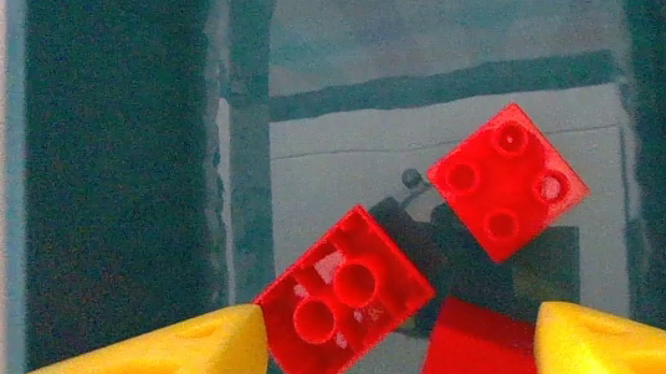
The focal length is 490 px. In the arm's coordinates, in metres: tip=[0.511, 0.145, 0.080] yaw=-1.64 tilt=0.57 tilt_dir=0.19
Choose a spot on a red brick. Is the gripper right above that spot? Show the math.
Red brick: pixel (477, 373)
Spot straight below the gripper: (423, 288)
Offset right in the picture: about 0.014 m
Offset up in the picture: about -0.017 m
Picture right, in the arm's axes = (cos(yaw), sin(yaw)) = (cos(-1.64), sin(-1.64)) = (-0.069, -0.998)
Picture up, in the arm's axes = (-sin(yaw), cos(yaw)) = (0.998, -0.069)
Move = offset right * picture right + offset up * picture up = 0.014 * (-0.069, -0.998) + (-0.017) * (0.998, -0.069) = (-0.018, -0.013) m
New position = tip + move = (0.511, 0.145) + (-0.018, -0.013) = (0.493, 0.132) m
Length of the move = sqrt((-0.018)^2 + (-0.013)^2) = 0.022 m
Lined up (within 0.02 m)? 0.022 >= 0.02, so no
